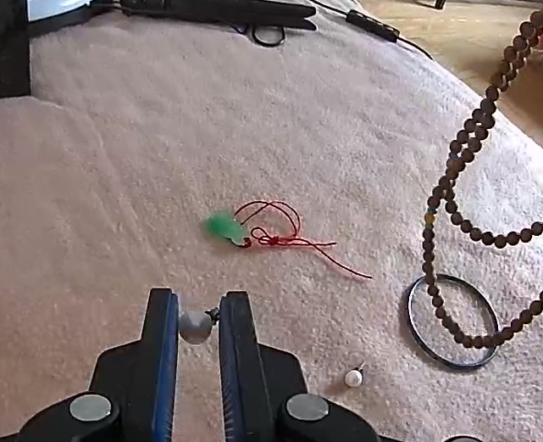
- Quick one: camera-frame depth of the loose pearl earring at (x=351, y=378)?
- 26.6 cm
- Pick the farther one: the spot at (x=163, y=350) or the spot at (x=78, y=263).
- the spot at (x=78, y=263)
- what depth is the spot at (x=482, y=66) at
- 151.6 cm
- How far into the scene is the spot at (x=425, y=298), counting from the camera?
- 32.4 cm
